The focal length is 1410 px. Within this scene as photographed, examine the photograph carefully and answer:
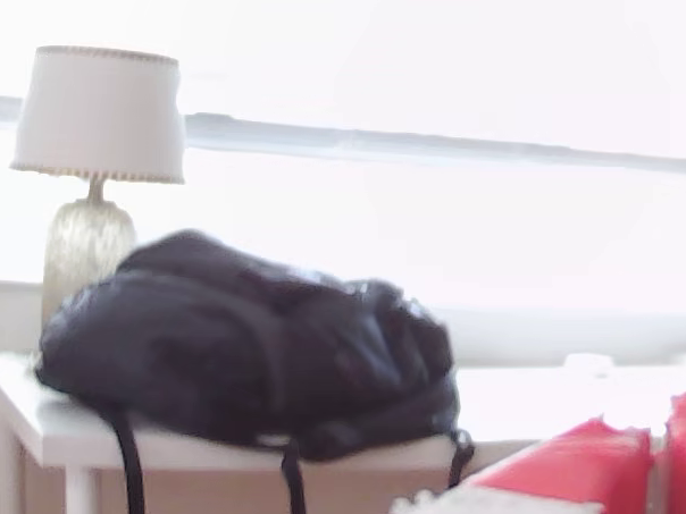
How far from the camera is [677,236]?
2005 millimetres

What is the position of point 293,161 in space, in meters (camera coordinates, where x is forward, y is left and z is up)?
(1.785, 0.063, 0.121)

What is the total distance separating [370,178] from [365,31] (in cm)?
19.2

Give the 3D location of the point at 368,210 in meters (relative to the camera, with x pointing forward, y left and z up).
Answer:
(1.827, -0.033, 0.061)

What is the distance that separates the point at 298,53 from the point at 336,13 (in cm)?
7.5

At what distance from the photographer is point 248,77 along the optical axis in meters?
1.753

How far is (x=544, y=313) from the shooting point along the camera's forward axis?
1888mm

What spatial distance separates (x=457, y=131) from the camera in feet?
6.111

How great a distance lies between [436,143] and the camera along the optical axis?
6.053 ft

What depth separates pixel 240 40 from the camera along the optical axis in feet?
5.731

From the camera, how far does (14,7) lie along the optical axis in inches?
64.53

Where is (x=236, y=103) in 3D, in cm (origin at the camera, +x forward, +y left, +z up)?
(175.0, 13.5, 19.1)

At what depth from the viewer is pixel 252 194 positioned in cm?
176.9

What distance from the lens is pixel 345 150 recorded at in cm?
180.8
